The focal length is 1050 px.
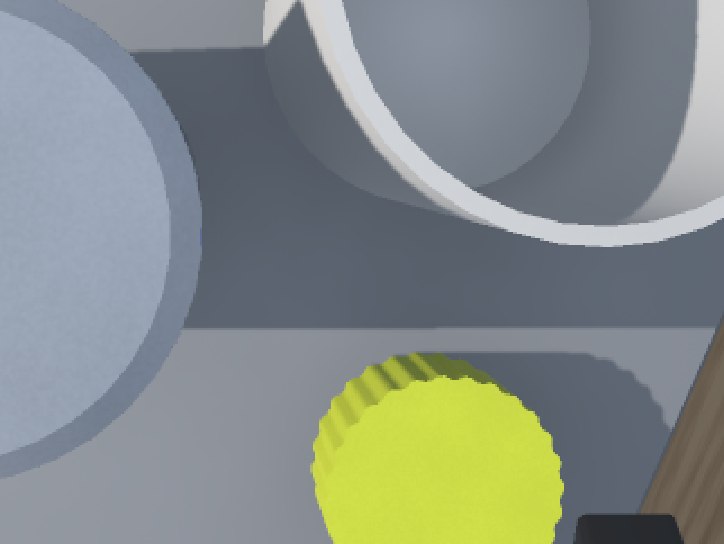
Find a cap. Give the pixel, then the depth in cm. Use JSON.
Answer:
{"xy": [435, 484], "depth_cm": 24.2}

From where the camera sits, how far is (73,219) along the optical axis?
0.130 metres

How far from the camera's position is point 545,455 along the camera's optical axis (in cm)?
24.5

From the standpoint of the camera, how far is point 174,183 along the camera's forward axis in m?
0.133

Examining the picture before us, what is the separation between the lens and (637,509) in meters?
0.280

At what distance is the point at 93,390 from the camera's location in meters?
0.133

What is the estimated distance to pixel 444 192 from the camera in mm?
148

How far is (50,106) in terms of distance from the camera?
128 mm

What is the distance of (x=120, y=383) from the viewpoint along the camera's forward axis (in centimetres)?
13.4

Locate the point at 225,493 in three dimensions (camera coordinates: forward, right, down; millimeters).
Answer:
(263, -34, 55)
